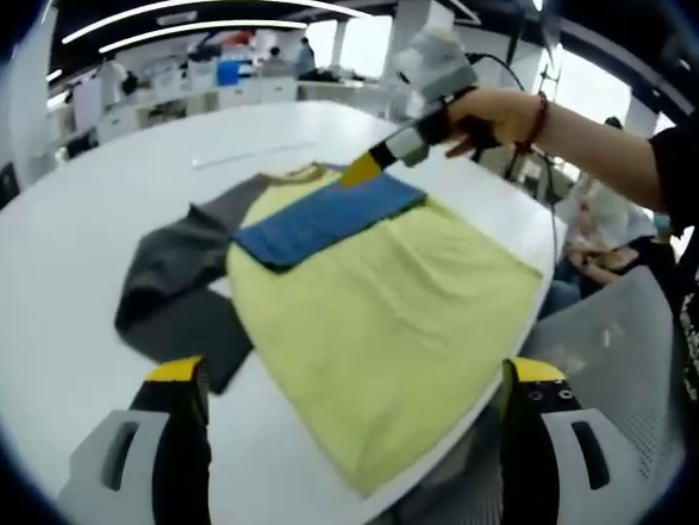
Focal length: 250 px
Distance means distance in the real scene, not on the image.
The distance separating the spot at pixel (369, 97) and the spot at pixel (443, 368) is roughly 110 inches.
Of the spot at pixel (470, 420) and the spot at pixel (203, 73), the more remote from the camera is the spot at pixel (203, 73).
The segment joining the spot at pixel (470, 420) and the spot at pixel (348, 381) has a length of 4 inches.
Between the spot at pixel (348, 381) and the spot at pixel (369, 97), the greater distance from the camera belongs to the spot at pixel (369, 97).
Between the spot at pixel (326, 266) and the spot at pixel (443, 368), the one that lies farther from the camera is the spot at pixel (326, 266).
